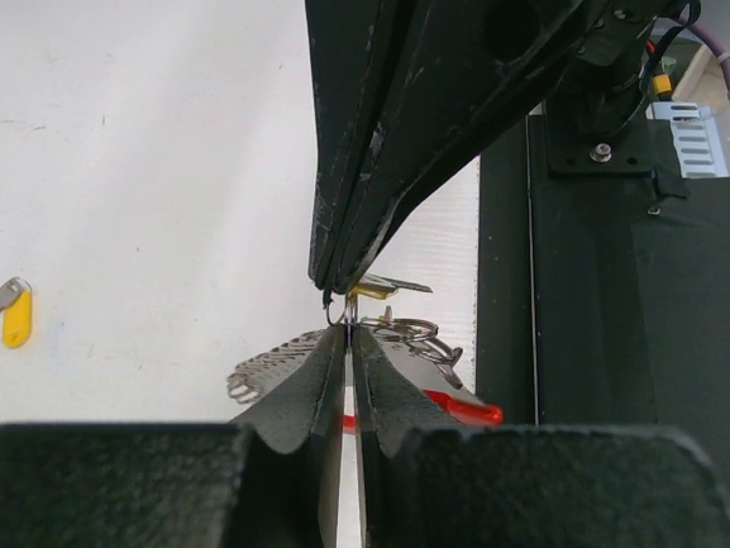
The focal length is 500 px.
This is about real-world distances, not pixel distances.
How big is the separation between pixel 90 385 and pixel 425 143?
333mm

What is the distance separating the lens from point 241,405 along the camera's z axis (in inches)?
12.40

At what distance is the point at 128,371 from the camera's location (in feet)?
1.103

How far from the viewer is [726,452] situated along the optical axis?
0.864 ft

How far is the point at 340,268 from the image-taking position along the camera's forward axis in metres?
0.122

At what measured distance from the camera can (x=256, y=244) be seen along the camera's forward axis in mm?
370

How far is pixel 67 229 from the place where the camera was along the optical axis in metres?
0.403

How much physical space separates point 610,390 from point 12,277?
17.35 inches

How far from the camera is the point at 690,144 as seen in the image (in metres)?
0.357

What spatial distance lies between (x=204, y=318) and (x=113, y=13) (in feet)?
1.328

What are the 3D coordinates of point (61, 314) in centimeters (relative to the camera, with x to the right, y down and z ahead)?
(-22.9, 3.0, 36.5)

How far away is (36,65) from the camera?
20.28 inches

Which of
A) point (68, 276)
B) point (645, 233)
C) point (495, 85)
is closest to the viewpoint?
point (495, 85)

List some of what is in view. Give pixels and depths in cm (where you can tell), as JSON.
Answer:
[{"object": "black base plate", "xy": [616, 298], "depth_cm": 31.1}, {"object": "small yellow-headed key", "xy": [375, 289]}, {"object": "keyring", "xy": [416, 338]}]

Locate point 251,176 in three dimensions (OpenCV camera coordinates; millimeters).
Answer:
(-93, -79, 402)

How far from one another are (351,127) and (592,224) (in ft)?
0.949

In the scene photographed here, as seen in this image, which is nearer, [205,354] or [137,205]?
[205,354]

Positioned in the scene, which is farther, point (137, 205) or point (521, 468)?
point (137, 205)
